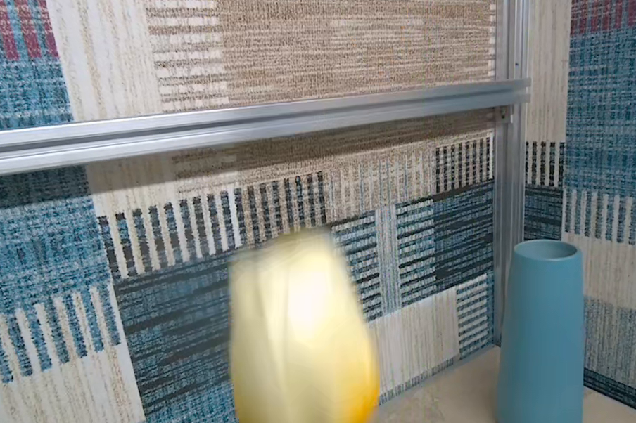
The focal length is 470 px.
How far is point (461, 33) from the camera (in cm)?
63.9
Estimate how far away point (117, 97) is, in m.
0.424
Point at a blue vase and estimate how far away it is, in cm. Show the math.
Position in the image: (546, 308)
Edge pixels: (501, 342), (583, 344)
Apparent span = √((583 − 501)² + (344 − 342)²) = 82 px
Real span ≈ 8.8 cm
Distance = focal length × real span ÷ apparent span = 470 × 8.8 ÷ 82 = 50.4 cm
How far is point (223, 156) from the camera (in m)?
0.493
